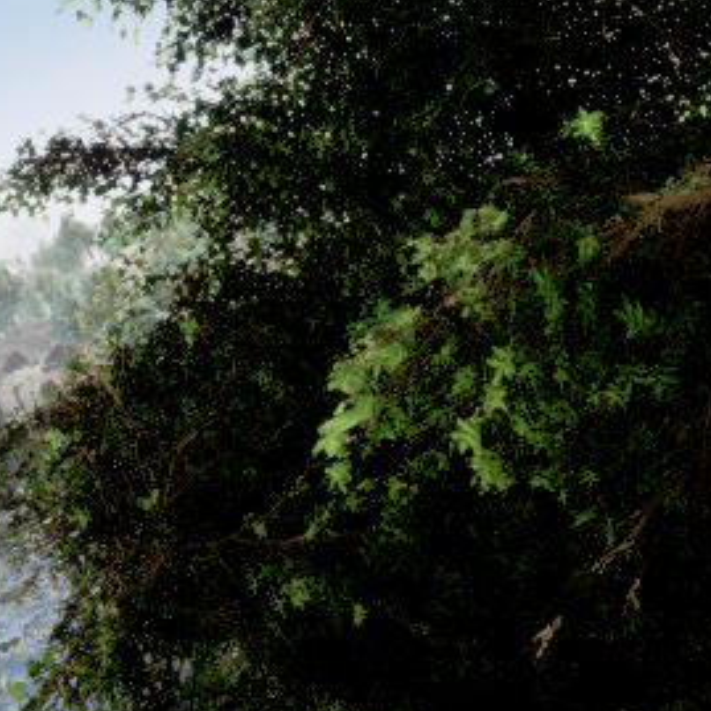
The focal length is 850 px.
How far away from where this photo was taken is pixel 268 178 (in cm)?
624

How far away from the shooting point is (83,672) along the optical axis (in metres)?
4.09

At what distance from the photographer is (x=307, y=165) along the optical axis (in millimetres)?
6280

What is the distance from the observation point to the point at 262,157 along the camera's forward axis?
6043 millimetres

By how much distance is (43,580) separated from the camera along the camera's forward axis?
46871 millimetres

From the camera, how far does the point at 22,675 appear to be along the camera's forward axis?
34.3 m

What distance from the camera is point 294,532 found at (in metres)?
4.37
